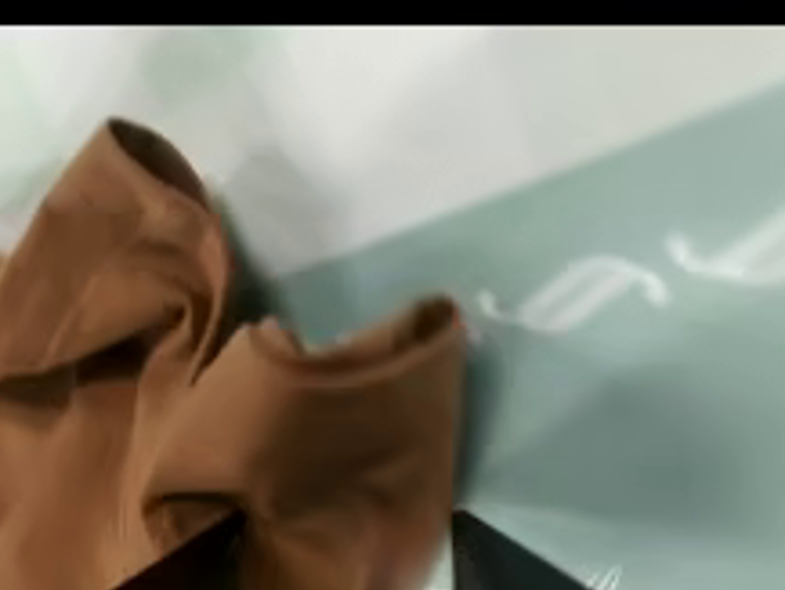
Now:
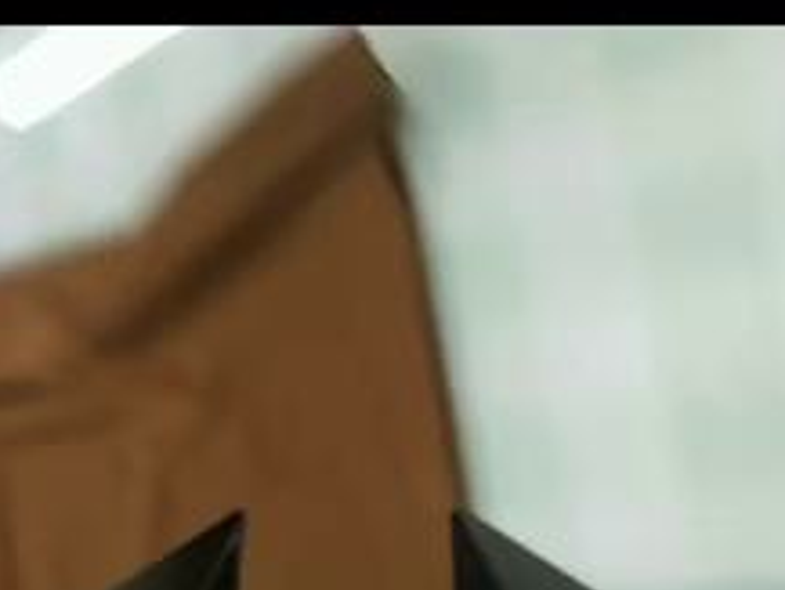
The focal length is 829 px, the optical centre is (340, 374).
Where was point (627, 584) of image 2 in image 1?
out of view
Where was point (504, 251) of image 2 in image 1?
out of view
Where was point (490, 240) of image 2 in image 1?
out of view
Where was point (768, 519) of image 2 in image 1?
out of view
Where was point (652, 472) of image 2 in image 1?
out of view
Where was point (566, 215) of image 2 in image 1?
out of view
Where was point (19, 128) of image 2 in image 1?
out of view
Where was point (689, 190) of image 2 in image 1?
out of view
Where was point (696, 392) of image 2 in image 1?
out of view
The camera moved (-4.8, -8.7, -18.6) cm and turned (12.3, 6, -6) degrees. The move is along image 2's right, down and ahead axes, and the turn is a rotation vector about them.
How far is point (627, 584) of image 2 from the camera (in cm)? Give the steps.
Same point in image 1: out of view, so can't triangulate
Estimated depth ≈ 30.7 cm
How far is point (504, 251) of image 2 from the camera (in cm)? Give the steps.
Same point in image 1: out of view, so can't triangulate
Estimated depth ≈ 31.4 cm
